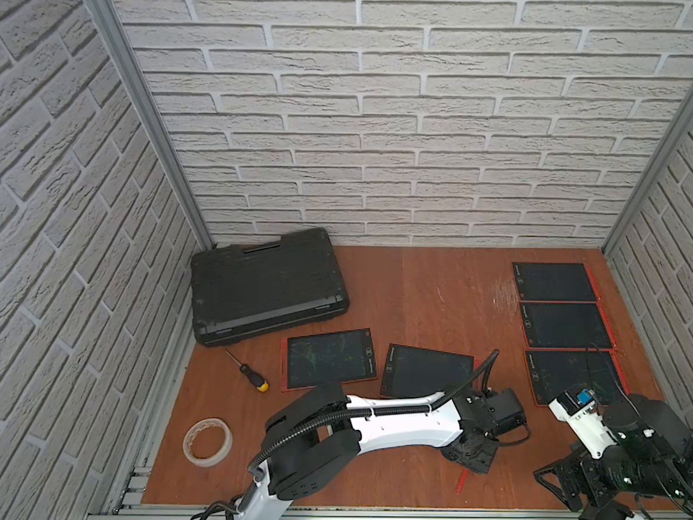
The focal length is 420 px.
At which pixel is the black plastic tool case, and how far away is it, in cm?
(295, 278), 107.8 cm
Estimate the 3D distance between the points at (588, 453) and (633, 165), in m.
0.809
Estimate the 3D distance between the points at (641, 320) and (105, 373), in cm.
127.0
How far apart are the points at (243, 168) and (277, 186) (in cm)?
9.5
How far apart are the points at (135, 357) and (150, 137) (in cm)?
49.8
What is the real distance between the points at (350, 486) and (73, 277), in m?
0.630
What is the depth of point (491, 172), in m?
1.073
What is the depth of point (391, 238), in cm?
124.6
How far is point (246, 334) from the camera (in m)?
0.996
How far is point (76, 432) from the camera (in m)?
0.743
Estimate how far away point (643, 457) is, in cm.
47.7
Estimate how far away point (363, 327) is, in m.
1.058
